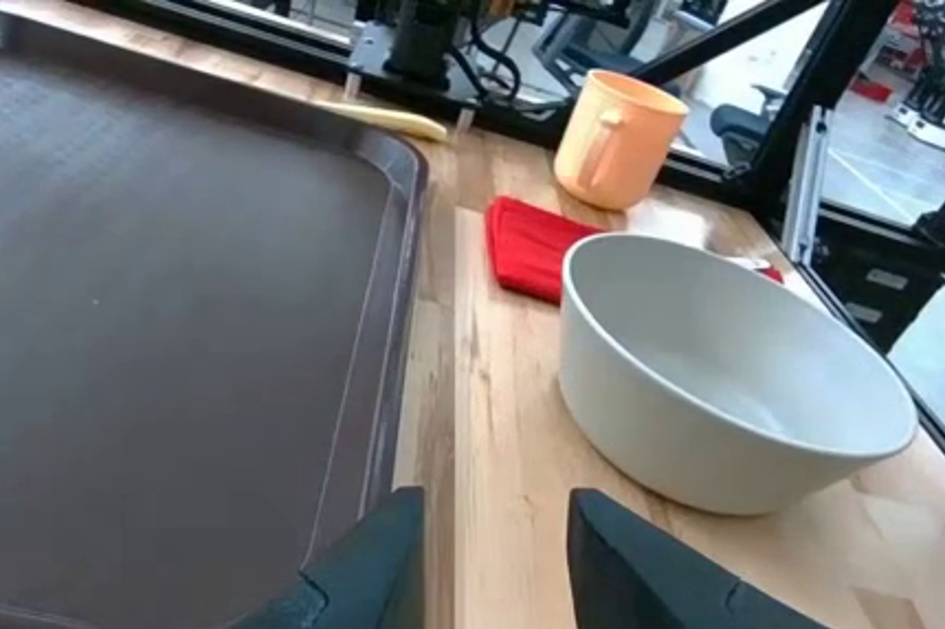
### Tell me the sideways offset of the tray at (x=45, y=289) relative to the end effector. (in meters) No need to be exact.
0.18 to the left

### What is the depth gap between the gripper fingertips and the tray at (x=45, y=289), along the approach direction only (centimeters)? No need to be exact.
21

